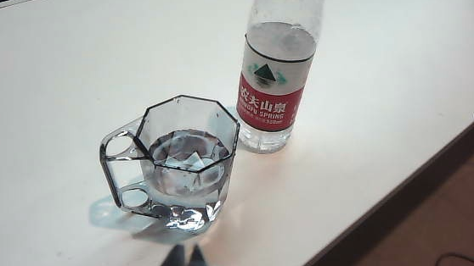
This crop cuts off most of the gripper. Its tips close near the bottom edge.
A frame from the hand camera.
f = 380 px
> What's the along-axis gap between the gripper tips and the bottle near [279, 41]?
Something like 244 mm.
> gripper axis vs the bottle near [279, 41]: inside 20 mm? Return a boolean.
False
